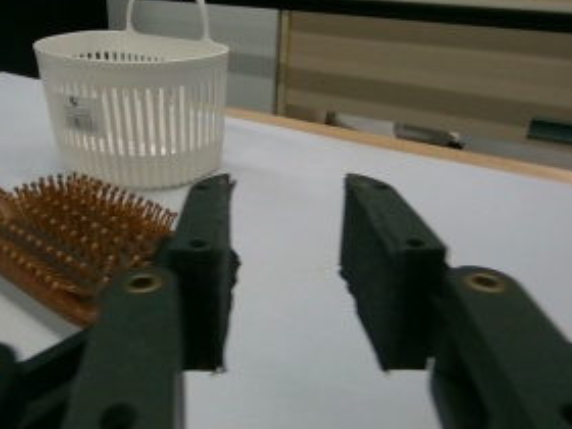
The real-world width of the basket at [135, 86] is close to 0.15 m.
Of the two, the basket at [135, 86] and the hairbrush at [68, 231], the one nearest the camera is the hairbrush.
